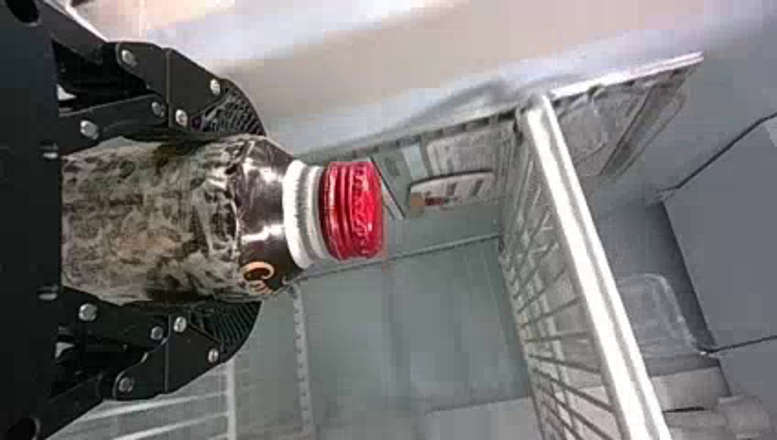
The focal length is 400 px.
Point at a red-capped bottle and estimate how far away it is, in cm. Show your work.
Position in the image: (200, 220)
Opposite edges: (221, 140), (223, 298)
Size in pixels = √((223 − 221)² + (298 − 140)²) = 158 px
True size ≈ 5.6 cm
Depth = focal length × true size / size in pixels = 400 × 5.6 / 158 = 14.2 cm
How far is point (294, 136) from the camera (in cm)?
23.2
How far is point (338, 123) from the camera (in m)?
0.227
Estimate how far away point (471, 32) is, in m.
0.179
